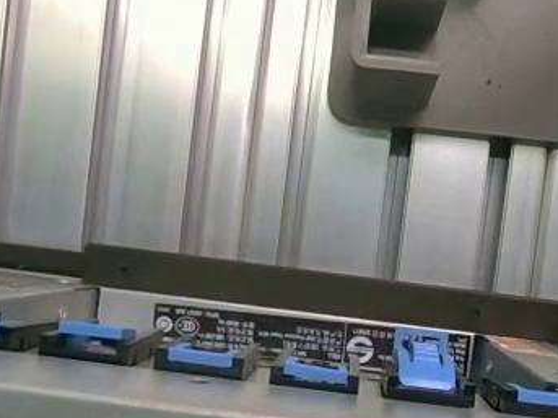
From where this photo was taken, how far away is the spot at 21,130?
A: 949 millimeters
B: 272 millimeters
C: 1774 millimeters
D: 508 millimeters
B

Judge whether the spot at 358,301 lies more than 400 millimeters away from the camera.
A: Yes
B: No
B

Guess how far the spot at 218,8 is from the lens.
A: 266 millimeters
B: 402 millimeters
A

How much distance lies between the spot at 324,252 and the spot at 256,90, point to point?
A: 70 millimeters
B: 34 millimeters
A

Q: distance between the spot at 218,8 and the spot at 108,363?
A: 1221 millimeters
B: 653 millimeters
C: 187 millimeters
D: 350 millimeters
C

So how far away from us is the spot at 425,226 in this picture?
A: 58 millimeters
B: 28 millimeters
C: 251 millimeters
D: 121 millimeters
C

how far away is the spot at 256,90 from the camera in this shot
A: 400 millimeters
B: 262 millimeters
C: 172 millimeters
D: 610 millimeters
B

How much distance separates the camera from the spot at 324,252?
A: 254 millimeters
B: 404 millimeters
C: 160 millimeters
D: 643 millimeters
A

